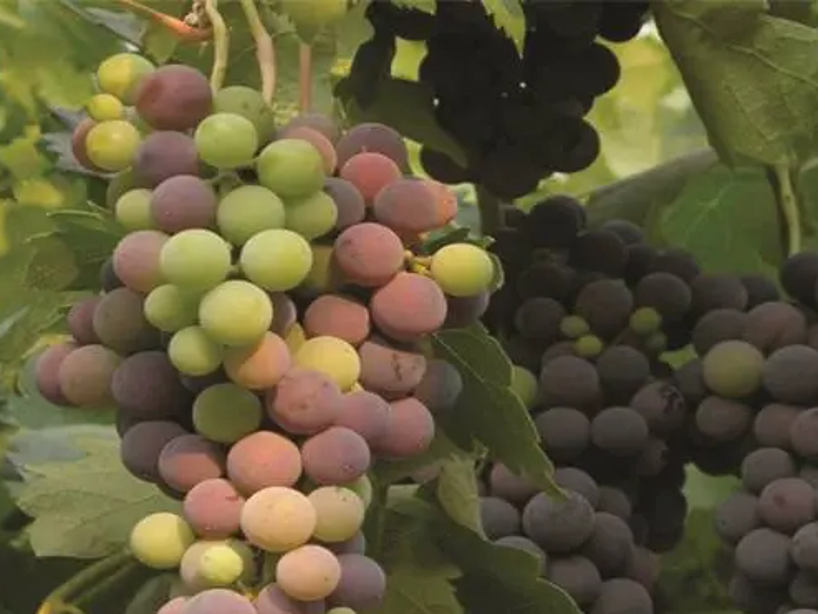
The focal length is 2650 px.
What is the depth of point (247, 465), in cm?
58.4
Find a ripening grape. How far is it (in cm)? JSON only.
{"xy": [279, 518], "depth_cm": 57.5}
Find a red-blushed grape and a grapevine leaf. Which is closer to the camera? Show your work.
Red-blushed grape: at (305, 401), depth ≈ 58.4 cm
Grapevine leaf: at (86, 500), depth ≈ 73.8 cm
Compare the depths: 58.4 < 73.8
Answer: red-blushed grape
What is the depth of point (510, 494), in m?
0.758
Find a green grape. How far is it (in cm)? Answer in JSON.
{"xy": [196, 259], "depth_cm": 57.5}
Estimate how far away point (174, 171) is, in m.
0.602
